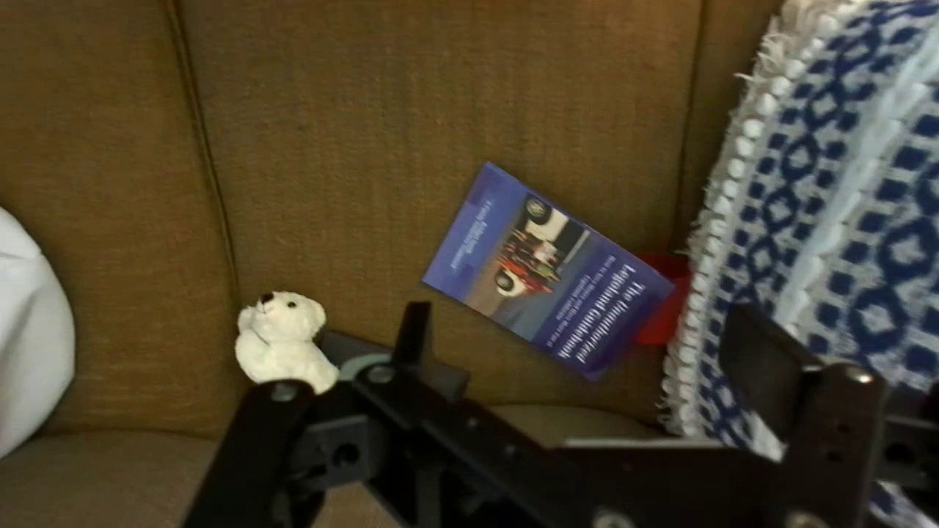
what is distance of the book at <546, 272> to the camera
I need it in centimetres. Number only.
58.3
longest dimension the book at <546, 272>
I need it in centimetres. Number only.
22.9
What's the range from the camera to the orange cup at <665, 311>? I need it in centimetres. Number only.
56.7
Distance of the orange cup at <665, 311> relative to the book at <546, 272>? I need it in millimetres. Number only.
130
